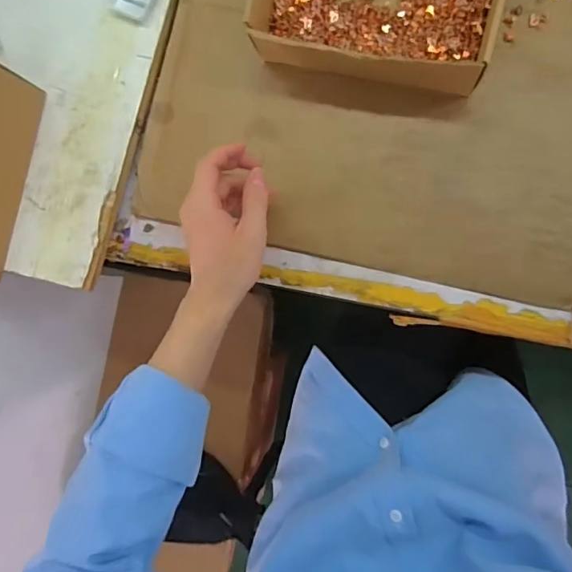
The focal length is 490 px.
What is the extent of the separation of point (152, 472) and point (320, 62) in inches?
13.89

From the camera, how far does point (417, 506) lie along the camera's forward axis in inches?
17.62

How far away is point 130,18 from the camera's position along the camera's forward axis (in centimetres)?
48.1

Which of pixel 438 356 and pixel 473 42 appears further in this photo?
pixel 438 356

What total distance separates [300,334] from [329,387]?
0.392 meters

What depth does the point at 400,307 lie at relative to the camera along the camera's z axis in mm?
457

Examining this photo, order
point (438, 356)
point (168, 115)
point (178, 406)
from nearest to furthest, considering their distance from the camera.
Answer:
point (178, 406), point (168, 115), point (438, 356)

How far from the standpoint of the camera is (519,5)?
420 millimetres

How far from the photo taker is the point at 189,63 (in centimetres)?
48.9

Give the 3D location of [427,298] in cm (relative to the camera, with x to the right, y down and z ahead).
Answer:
(13.0, 1.0, 45.0)

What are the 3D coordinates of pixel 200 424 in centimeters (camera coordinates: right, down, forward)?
(-6.9, 11.2, 42.5)

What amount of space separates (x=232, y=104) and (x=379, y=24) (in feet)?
0.532

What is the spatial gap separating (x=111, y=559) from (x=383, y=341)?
0.399 m

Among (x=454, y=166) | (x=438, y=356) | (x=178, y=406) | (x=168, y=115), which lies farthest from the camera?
(x=438, y=356)

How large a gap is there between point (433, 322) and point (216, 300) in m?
0.197

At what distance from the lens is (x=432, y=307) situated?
17.68 inches

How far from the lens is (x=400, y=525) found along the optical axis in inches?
17.79

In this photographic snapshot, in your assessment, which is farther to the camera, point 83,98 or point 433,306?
point 83,98

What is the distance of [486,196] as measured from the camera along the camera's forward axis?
442mm

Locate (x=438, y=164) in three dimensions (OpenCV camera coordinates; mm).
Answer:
(143, -115, 448)

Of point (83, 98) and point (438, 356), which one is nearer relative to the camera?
point (83, 98)

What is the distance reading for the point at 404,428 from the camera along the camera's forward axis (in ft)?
1.664

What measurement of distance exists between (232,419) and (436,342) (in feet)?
1.287
